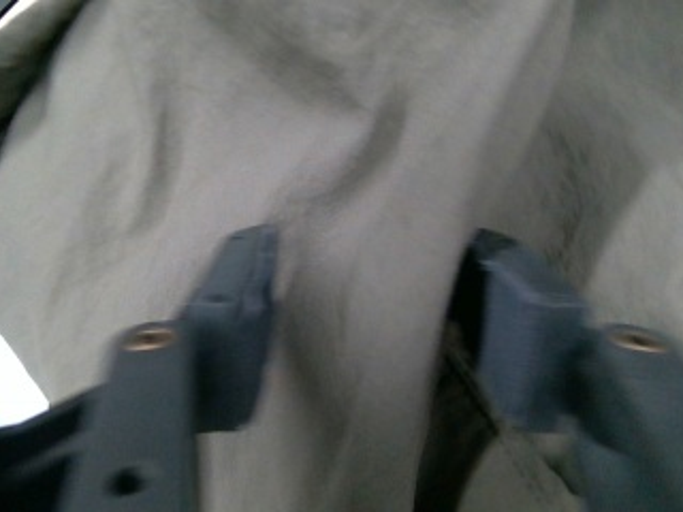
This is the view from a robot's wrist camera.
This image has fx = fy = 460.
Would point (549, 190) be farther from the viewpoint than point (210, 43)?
Nope.
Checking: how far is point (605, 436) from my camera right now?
6.5 cm.
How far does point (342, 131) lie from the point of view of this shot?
12.4 cm.
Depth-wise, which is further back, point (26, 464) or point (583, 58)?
Point (583, 58).
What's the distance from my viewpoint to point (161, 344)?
7.2 cm.
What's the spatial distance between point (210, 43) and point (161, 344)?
12.7 cm.
